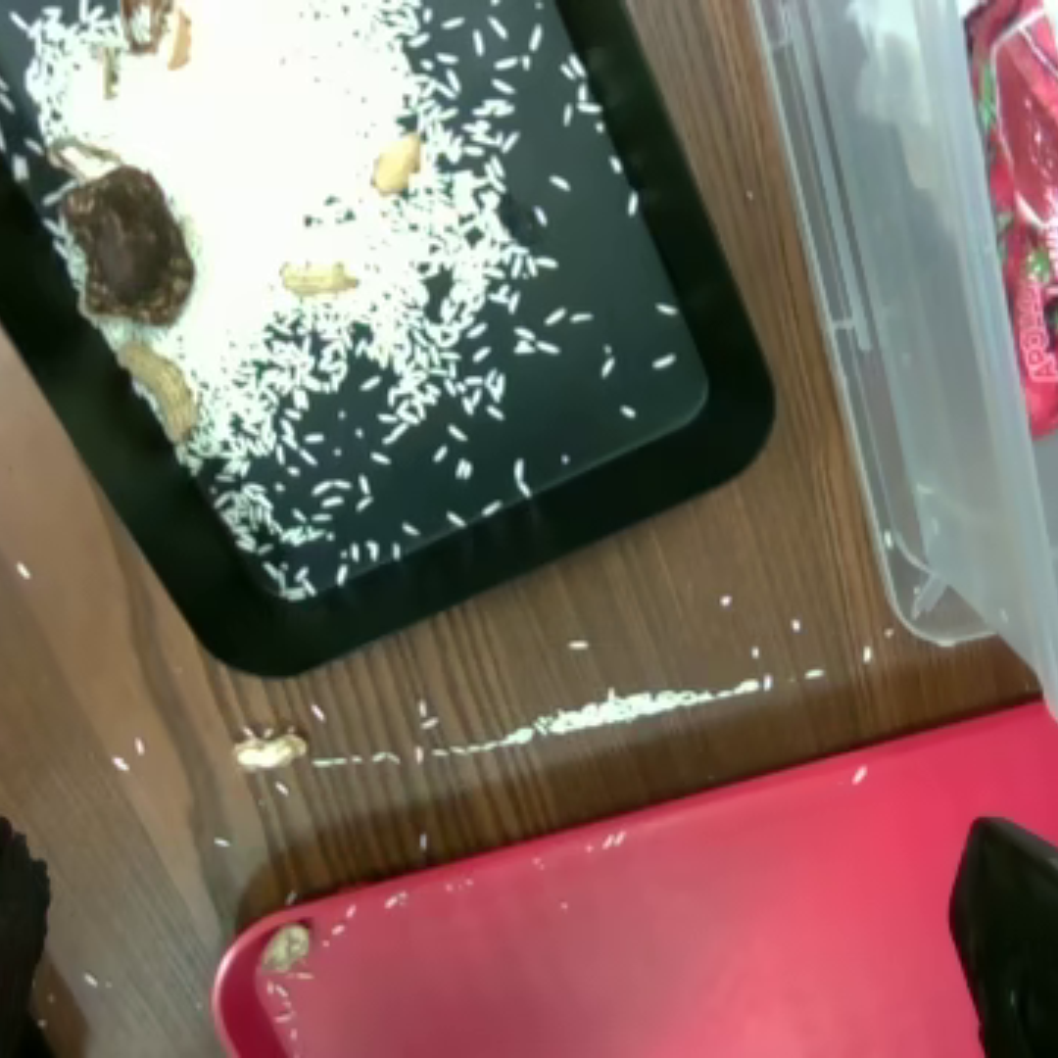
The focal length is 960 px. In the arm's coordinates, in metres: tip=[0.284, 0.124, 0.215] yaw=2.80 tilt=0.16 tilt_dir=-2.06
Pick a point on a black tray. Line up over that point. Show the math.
Black tray: at (436, 442)
Where the gripper would land: (477, 431)
Gap right in the picture ≈ -0.014 m
Gap up in the picture ≈ -0.003 m
Picture right, in the arm's axes = (cos(yaw), sin(yaw)) = (cos(2.80), sin(2.80)) = (-0.942, 0.335)
Picture up, in the arm's axes = (-sin(yaw), cos(yaw)) = (-0.335, -0.942)
Move = gap right × picture right + gap up × picture up = -0.014 × (-0.942, 0.335) + (-0.003) × (-0.335, -0.942) = (0.014, -0.002) m
Goal = tip + move = (0.284, 0.124) + (0.014, -0.002) = (0.298, 0.122) m
Distance to move = √(0.014² + (-0.002)²) = 0.014 m
Already lined up (within 0.02 m)? 0.014 < 0.02, so yes
